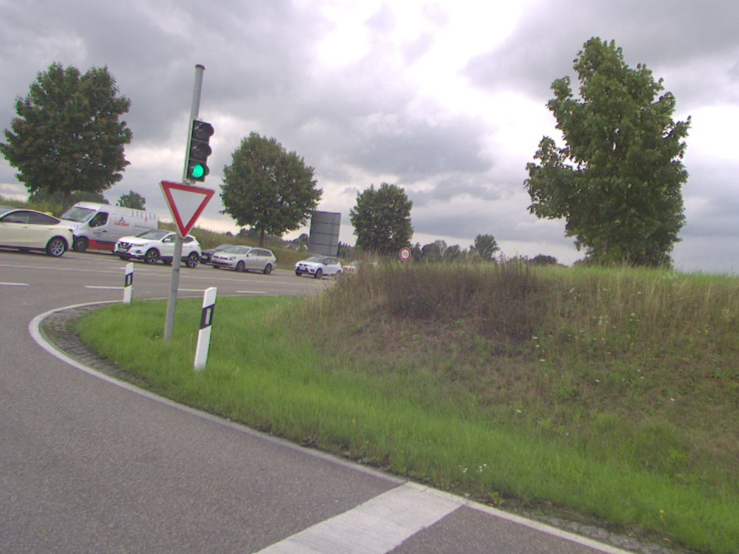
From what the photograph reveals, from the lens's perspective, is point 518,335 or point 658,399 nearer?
point 658,399

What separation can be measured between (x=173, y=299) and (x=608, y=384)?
1045cm

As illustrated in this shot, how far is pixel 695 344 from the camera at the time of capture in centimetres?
756

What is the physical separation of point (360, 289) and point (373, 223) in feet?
199

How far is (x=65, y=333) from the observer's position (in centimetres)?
936

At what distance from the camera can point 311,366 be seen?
8866mm

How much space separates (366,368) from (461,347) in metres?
1.40

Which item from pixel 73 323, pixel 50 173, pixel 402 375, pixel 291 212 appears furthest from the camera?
pixel 291 212

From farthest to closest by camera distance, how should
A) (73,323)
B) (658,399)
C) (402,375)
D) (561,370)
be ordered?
(73,323) > (402,375) > (561,370) > (658,399)

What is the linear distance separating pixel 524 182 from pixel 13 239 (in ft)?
59.4

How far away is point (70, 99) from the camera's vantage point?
40.5 metres

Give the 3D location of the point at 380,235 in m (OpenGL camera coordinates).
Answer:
(1.36, 4.58, -72.82)

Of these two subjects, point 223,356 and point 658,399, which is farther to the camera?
point 223,356

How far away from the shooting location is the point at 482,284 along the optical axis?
10.3 m

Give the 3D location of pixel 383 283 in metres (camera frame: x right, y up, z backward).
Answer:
(0.26, -0.12, -11.02)

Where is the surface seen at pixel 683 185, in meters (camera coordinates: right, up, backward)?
(8.24, 2.32, -15.75)

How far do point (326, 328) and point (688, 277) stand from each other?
5863 mm

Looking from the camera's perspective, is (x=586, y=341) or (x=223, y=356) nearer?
(x=586, y=341)

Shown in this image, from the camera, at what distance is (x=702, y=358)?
737 centimetres

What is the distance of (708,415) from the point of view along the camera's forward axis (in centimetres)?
655

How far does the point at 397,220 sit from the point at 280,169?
20.4 metres

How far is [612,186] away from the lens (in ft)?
48.4

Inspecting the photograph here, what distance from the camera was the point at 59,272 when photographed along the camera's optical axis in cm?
1819
